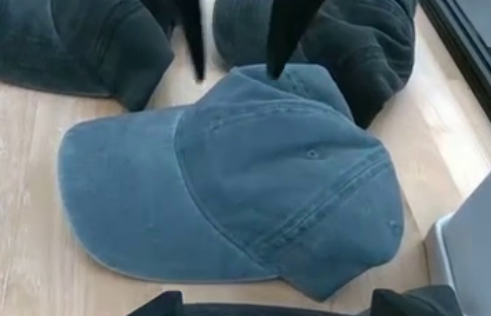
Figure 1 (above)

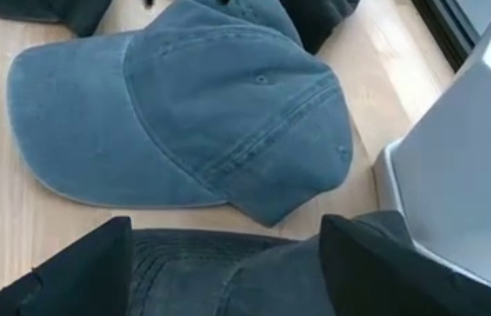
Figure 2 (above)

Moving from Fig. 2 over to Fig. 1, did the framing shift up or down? up
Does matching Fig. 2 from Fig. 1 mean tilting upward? no
